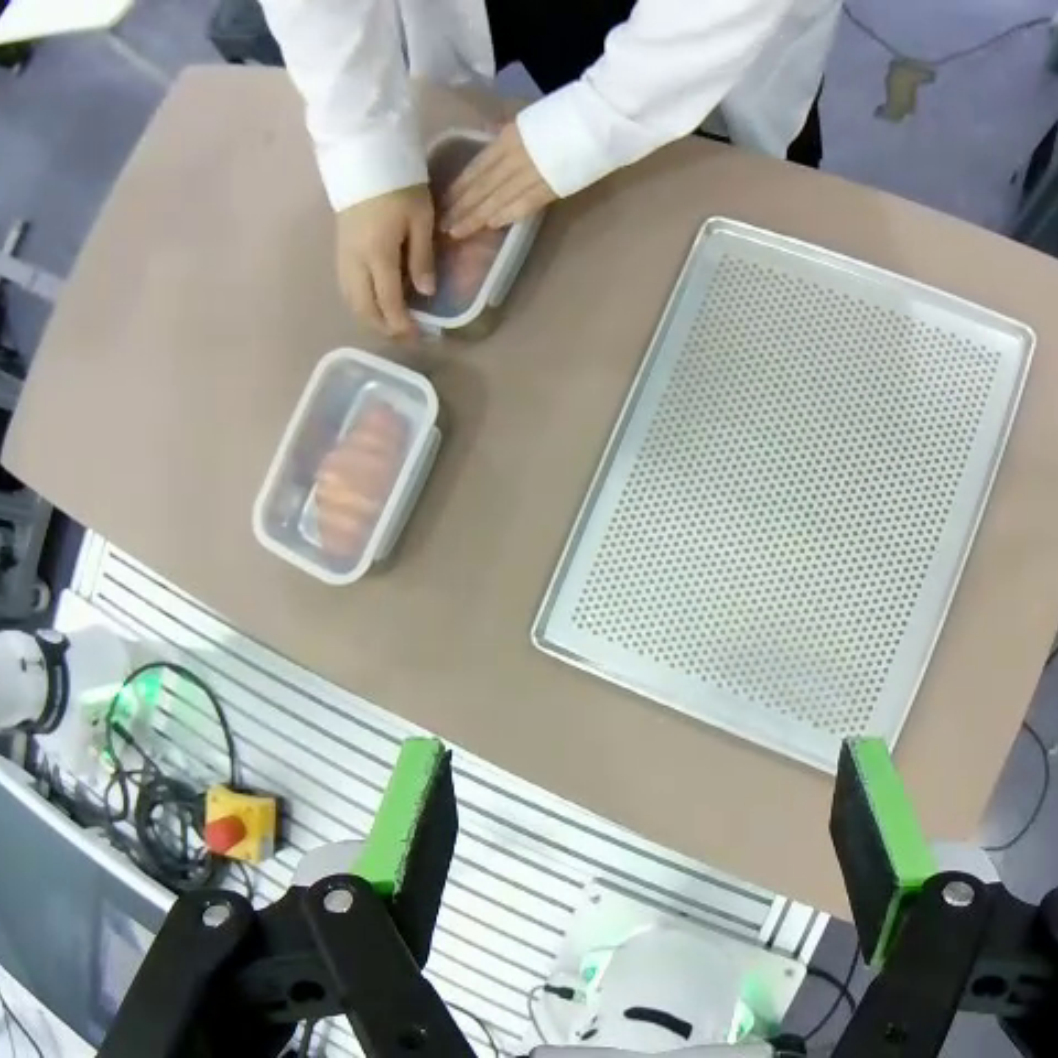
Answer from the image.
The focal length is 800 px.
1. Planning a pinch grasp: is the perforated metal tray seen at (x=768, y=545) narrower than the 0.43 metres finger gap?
yes
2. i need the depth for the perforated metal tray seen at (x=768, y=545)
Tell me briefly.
The camera is separated from the perforated metal tray seen at (x=768, y=545) by 64.1 centimetres.
